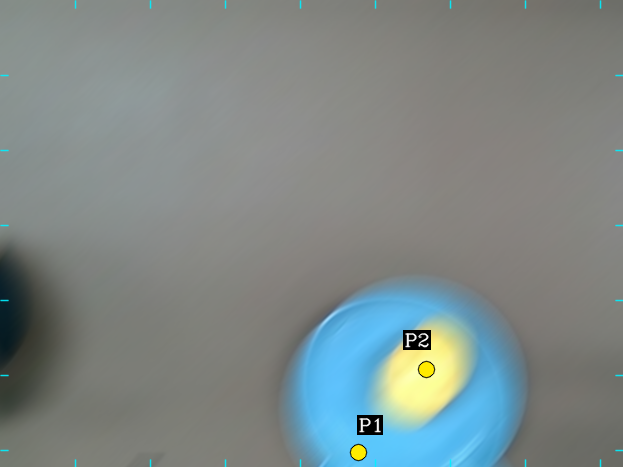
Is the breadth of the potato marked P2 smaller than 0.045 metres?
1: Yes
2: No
2
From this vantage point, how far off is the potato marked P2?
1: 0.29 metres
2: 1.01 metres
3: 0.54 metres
3
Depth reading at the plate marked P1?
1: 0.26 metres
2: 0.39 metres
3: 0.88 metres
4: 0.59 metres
4
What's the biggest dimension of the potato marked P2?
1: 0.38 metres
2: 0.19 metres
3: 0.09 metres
3
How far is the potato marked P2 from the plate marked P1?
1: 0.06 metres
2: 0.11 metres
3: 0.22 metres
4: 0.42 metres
2
